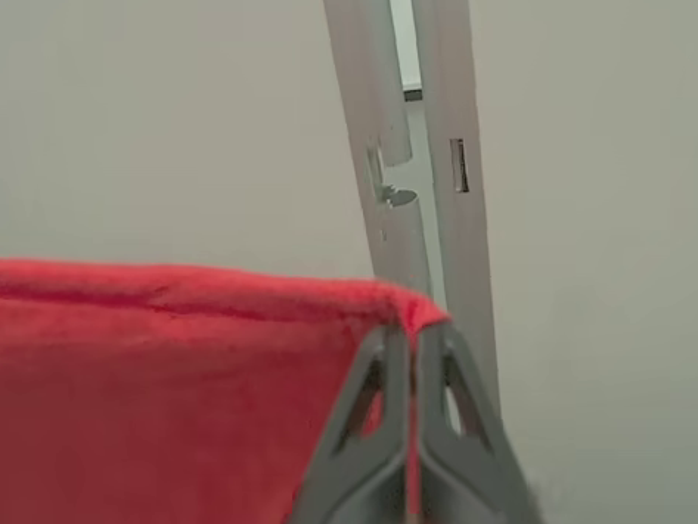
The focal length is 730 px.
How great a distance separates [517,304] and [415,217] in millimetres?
92

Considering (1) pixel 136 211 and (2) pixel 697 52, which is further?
(1) pixel 136 211

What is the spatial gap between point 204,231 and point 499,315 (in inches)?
8.20

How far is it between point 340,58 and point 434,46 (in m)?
0.057

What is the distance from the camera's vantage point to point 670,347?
47.7 cm

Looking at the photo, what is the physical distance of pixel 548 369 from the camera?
502 mm

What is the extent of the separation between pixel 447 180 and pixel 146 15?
0.682 feet

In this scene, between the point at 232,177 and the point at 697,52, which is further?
the point at 232,177

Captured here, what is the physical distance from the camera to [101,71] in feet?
1.530

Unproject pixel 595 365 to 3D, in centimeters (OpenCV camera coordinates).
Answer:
(17.1, 7.2, 49.4)

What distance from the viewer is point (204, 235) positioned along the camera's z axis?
1.648 feet

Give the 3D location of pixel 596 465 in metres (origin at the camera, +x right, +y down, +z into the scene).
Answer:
(0.185, 0.153, 0.529)

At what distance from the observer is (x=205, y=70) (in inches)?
17.91

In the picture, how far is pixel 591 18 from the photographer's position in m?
0.401

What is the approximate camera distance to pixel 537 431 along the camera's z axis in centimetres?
52.6

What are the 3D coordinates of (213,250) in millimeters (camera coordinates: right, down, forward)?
(-92, -7, 505)

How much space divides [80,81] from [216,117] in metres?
0.090

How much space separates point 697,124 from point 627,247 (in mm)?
84

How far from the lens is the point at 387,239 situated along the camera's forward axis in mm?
482

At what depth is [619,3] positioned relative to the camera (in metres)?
0.395
